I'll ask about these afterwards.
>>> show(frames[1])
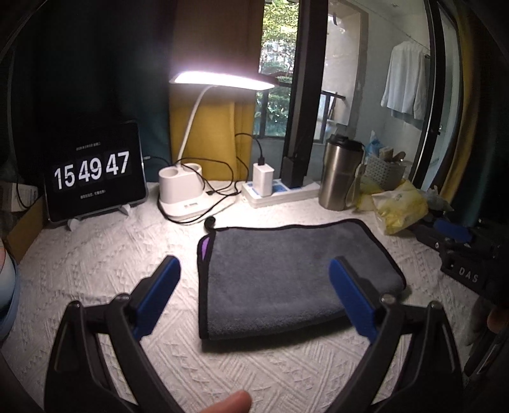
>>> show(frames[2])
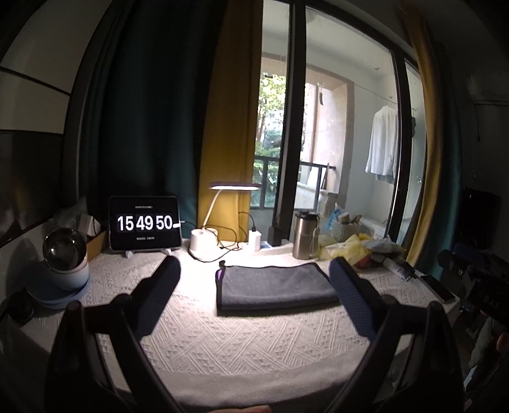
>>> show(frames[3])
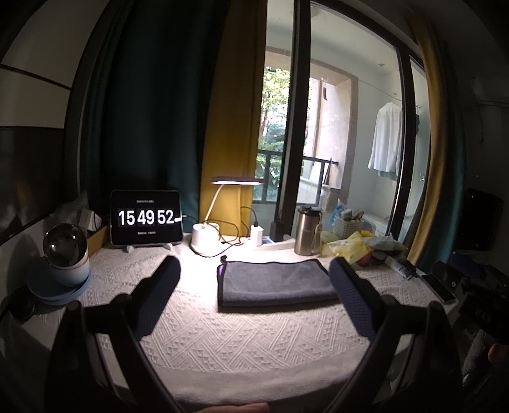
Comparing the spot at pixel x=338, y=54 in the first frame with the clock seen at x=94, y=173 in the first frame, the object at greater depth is the spot at pixel x=338, y=54 in the first frame.
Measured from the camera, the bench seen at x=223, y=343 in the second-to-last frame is 0.283 m away.
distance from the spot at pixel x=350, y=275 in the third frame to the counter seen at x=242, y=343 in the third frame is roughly 0.295 m
